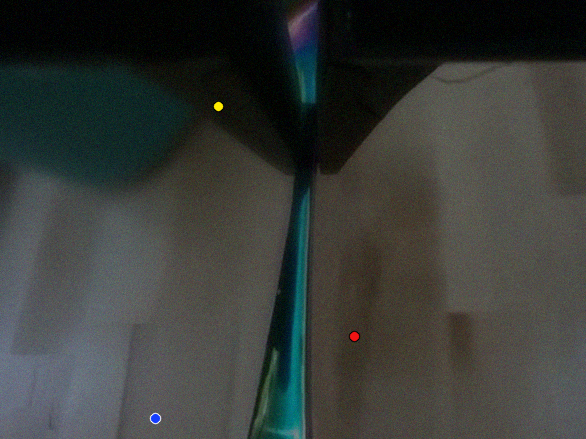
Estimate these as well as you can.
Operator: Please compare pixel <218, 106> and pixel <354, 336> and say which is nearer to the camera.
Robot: Pixel <218, 106>, I think.
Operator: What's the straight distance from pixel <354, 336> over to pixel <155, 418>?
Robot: Around 9.5 centimeters, point to point.
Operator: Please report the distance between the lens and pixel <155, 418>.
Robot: Maybe 19.4 centimeters.
